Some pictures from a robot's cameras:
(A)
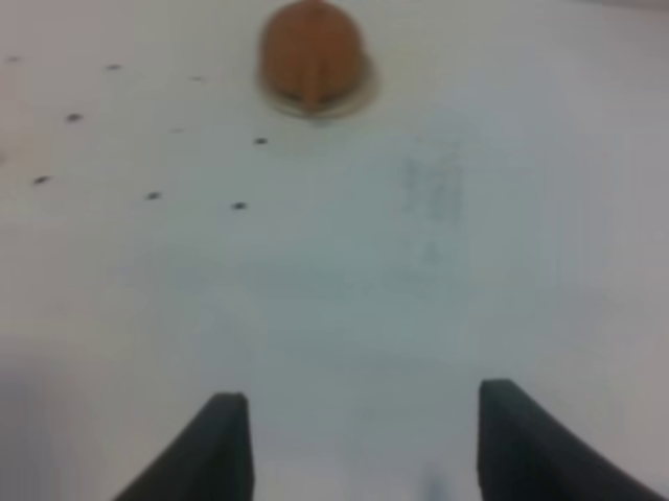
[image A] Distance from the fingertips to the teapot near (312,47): 42.7 cm.
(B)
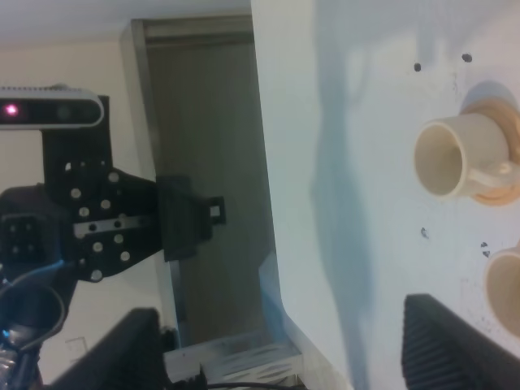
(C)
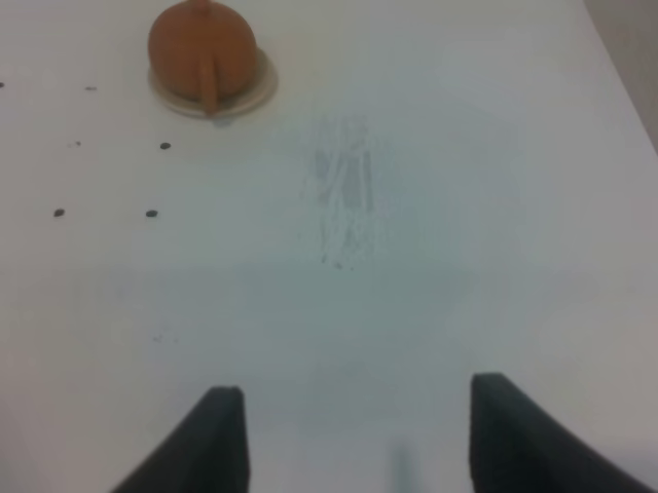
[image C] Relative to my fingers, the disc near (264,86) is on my left.
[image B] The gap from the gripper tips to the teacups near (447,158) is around 25.8 cm.
